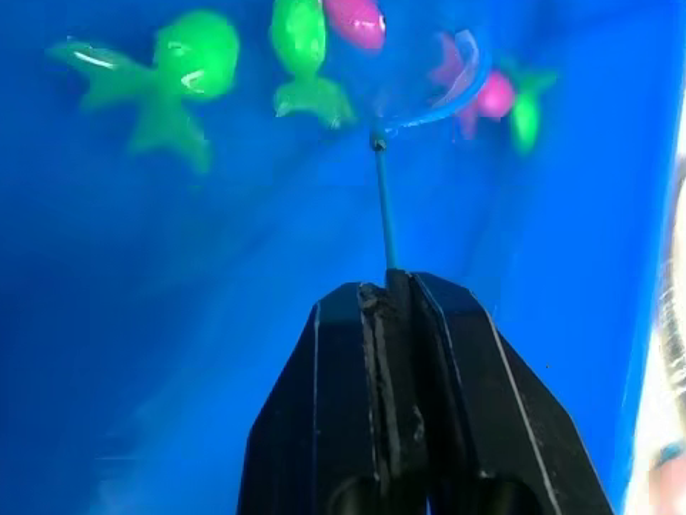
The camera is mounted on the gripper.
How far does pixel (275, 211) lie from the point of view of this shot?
I'd say 154 mm.
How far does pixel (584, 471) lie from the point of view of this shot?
I'd say 60 mm.
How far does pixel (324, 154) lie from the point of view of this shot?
I'd say 165 mm.
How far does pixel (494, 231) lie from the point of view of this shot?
I'd say 206 mm.
